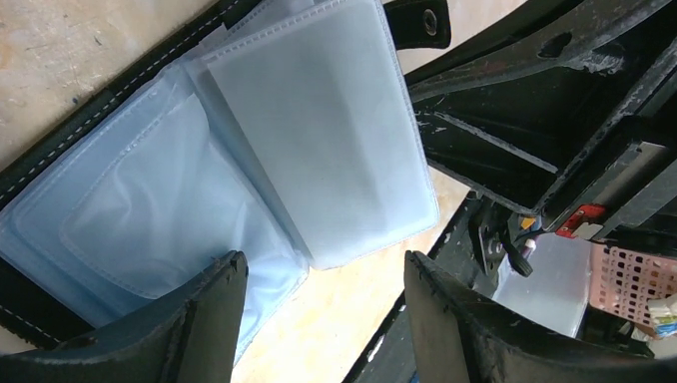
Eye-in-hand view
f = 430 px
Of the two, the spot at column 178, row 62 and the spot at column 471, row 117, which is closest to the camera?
The spot at column 178, row 62

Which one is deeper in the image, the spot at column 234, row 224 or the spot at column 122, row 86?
The spot at column 234, row 224

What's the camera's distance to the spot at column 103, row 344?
~6.9 cm

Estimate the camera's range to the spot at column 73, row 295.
~10.5 cm

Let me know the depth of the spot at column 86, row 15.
~10.9 cm

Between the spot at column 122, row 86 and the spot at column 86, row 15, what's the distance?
~1.9 cm

